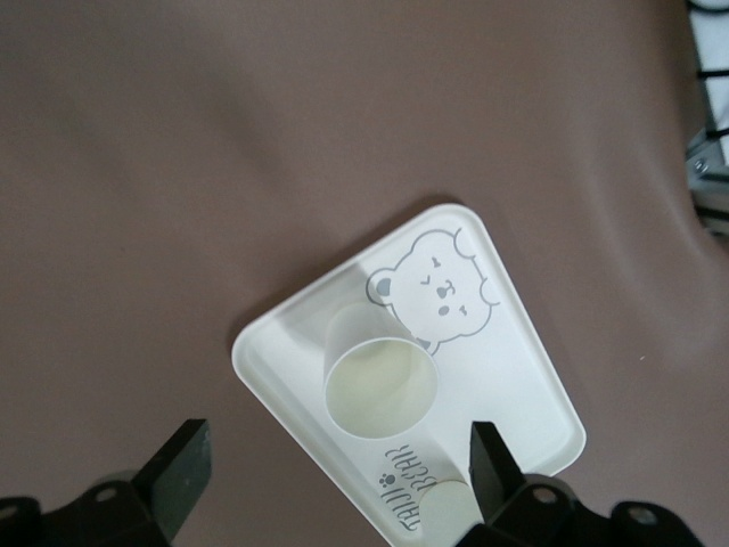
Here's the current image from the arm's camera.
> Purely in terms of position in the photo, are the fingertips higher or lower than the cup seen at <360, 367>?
lower
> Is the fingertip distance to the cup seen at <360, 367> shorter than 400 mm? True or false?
true
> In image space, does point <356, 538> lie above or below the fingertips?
below
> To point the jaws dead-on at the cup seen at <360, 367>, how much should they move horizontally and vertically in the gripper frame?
4 mm right; 26 mm down
